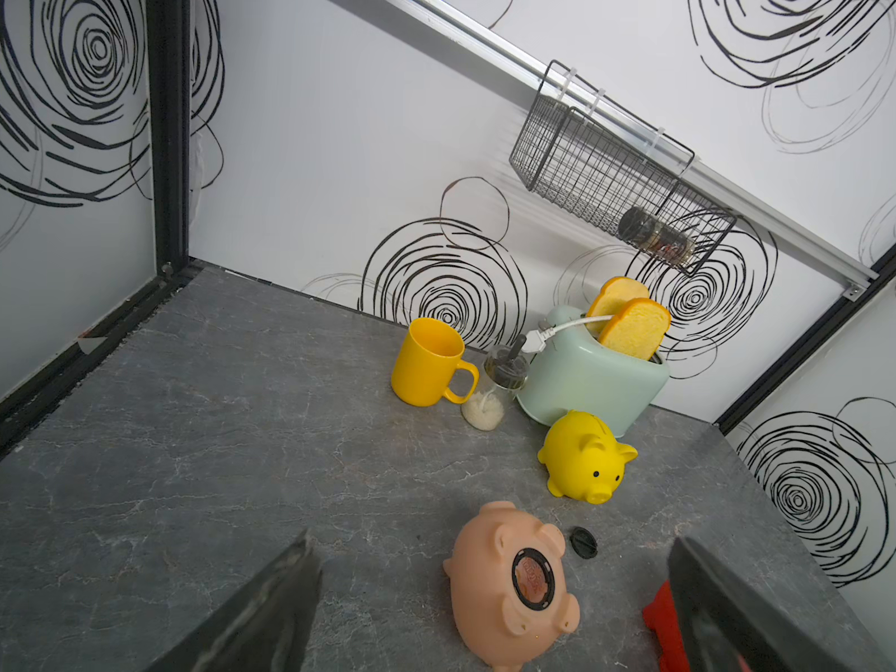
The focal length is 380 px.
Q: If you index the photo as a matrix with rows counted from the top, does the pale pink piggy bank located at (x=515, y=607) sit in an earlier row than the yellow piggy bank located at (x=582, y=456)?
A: no
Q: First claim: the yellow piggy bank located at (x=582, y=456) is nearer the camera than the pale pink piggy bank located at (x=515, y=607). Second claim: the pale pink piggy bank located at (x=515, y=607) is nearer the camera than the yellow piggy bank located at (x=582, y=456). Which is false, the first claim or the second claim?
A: the first claim
